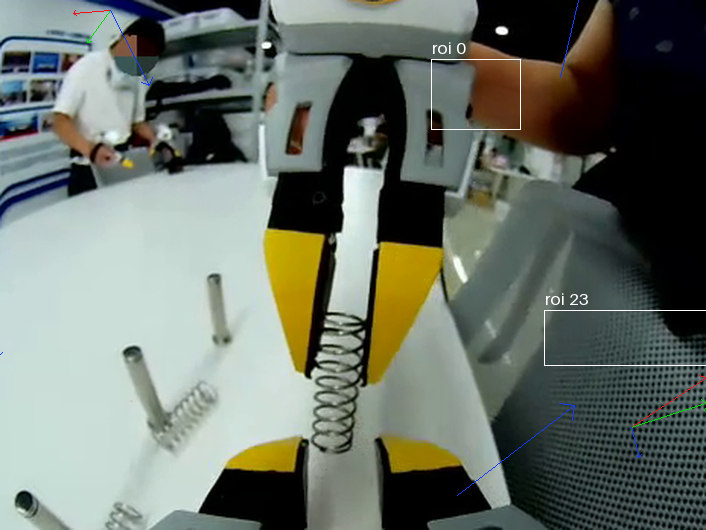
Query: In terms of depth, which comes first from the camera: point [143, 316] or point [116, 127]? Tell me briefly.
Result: Going with point [143, 316].
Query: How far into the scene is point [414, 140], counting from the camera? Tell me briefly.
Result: Roughly 4.3 in.
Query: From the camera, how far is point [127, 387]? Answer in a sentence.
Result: I'd say 6.9 in.
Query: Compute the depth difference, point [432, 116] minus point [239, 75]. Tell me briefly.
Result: Roughly -70.8 in.
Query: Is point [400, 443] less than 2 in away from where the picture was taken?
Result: no
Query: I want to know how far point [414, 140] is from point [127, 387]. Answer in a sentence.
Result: That's roughly 9.1 in.
